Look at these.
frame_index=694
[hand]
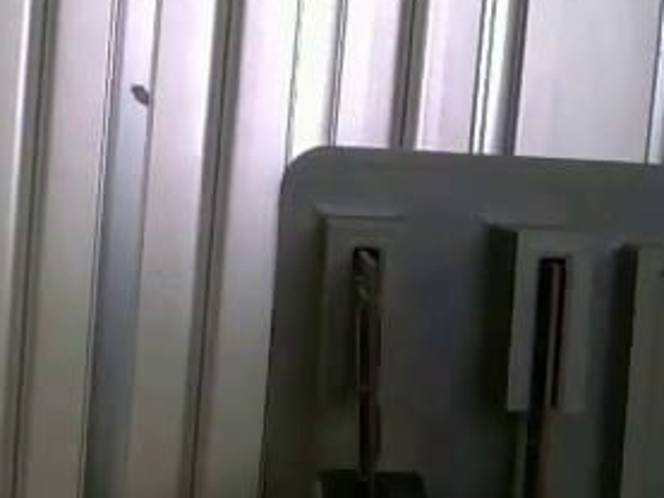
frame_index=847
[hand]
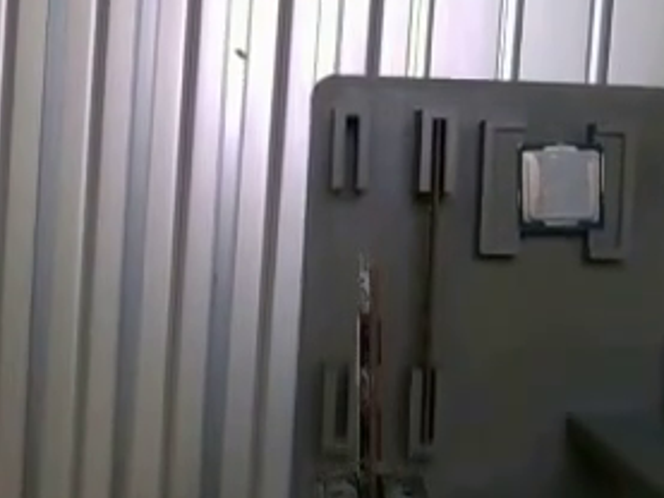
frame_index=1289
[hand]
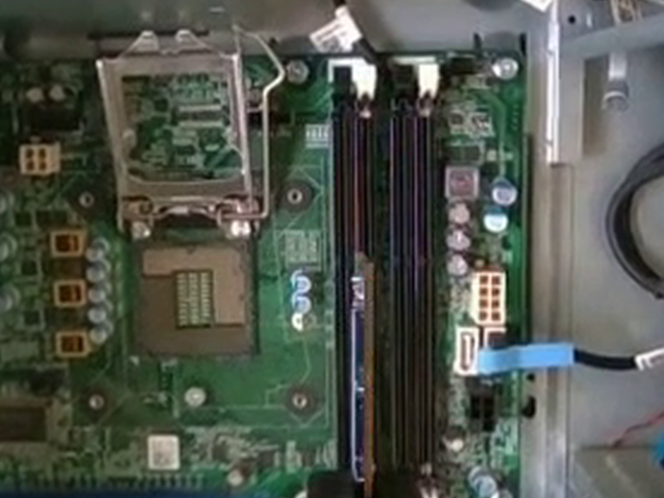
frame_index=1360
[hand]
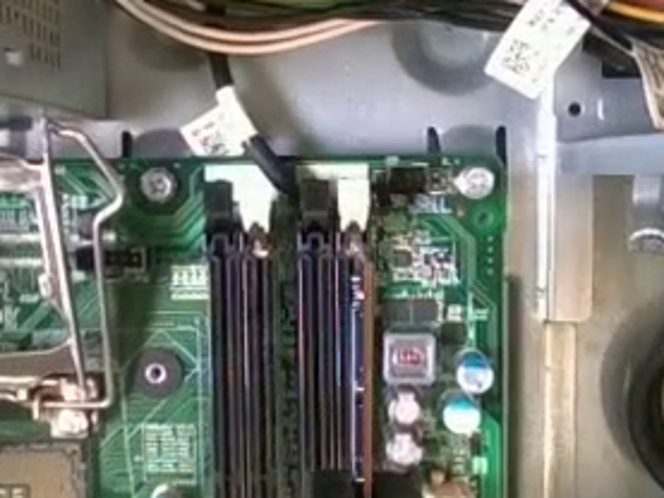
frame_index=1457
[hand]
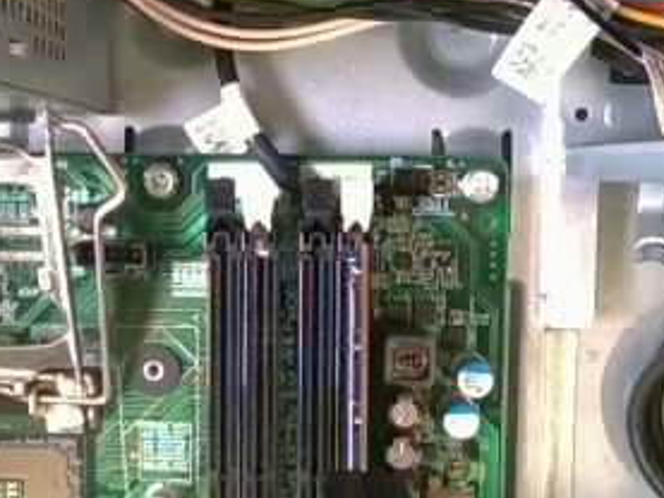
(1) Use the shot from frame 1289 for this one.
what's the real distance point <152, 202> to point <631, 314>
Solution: 18.1 cm.
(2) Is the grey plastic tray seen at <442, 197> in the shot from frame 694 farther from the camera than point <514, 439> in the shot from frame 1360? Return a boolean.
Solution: False
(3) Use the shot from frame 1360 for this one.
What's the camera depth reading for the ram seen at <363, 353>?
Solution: 21.6 cm.
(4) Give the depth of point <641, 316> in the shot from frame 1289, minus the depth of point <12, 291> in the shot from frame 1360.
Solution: 14.2 cm.
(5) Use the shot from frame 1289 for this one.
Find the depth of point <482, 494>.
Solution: 34.7 cm.
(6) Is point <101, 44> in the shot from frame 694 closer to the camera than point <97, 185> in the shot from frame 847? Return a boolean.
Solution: True
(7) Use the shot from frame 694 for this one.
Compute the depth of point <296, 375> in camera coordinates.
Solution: 20.4 cm.
